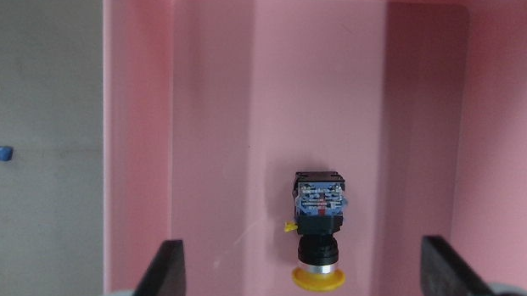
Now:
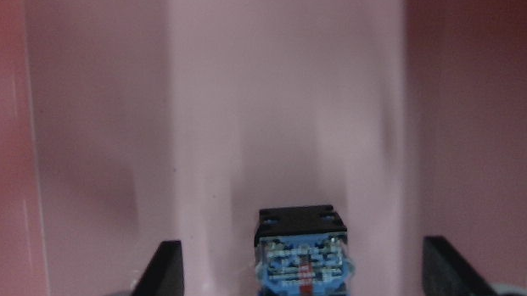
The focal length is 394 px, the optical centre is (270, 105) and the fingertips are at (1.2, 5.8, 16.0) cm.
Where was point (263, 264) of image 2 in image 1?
[299, 196]
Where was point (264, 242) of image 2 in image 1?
[300, 185]
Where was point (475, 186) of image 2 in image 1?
[421, 163]
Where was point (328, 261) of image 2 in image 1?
[334, 197]
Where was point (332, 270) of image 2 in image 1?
[336, 202]
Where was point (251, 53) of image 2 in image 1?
[295, 83]
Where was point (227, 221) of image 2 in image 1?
[276, 178]
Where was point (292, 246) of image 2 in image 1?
[315, 188]
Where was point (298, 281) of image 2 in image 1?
[317, 206]
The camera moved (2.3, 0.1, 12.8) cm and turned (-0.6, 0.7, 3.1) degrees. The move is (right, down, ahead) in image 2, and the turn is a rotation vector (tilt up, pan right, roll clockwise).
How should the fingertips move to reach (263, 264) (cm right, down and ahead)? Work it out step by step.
Same point in image 1: (299, 196)
Lens distortion: small
Corrected for the turn = (299, 196) rotated by (0.6, -0.7, -3.1) degrees = (299, 190)
Shift in y = 190 − 264 = -74 px
Pixels from centre = 190 − 105 = 85 px
Depth = (focal length × move down − pixels from centre × move ahead) ÷ shift = (394 × 0.1 − 85 × 12.8) ÷ (-74) = (39.4 − 1088) ÷ (-74) = -1048.6 ÷ (-74) = 14.2 cm
Right of the camera = (x − centre x) × depth ÷ focal length = (263 − 270) × 14.2 ÷ 394 = -0.3 cm
Down from the camera = (y − centre y) × depth ÷ focal length = (264 − 105) × 14.2 ÷ 394 = 5.7 cm
Offset = (right, down, depth) − fingertips = (-0.3, 5.7, 14.2) − (1.2, 5.8, 16.0) = (-1.5, -0.1, -1.8) cm
Would closing now pinch that exact spot? yes
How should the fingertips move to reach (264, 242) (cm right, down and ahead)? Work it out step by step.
Same point in image 1: (300, 185)
Lens distortion: small
Corrected for the turn = (300, 185) rotated by (0.6, -0.7, -3.1) degrees = (299, 179)
Shift in y = 179 − 242 = -63 px
Pixels from centre = 179 − 105 = 74 px
Depth = (focal length × move down − pixels from centre × move ahead) ÷ shift = (394 × 0.1 − 74 × 12.8) ÷ (-63) = (39.4 − 947.2) ÷ (-63) = -907.8 ÷ (-63) = 14.4 cm
Right of the camera = (x − centre x) × depth ÷ focal length = (264 − 270) × 14.4 ÷ 394 = -0.2 cm
Down from the camera = (y − centre y) × depth ÷ focal length = (242 − 105) × 14.4 ÷ 394 = 5.0 cm
Offset = (right, down, depth) − fingertips = (-0.2, 5.0, 14.4) − (1.2, 5.8, 16.0) = (-1.4, -0.8, -1.6) cm
Would closing now pinch that exact spot? yes
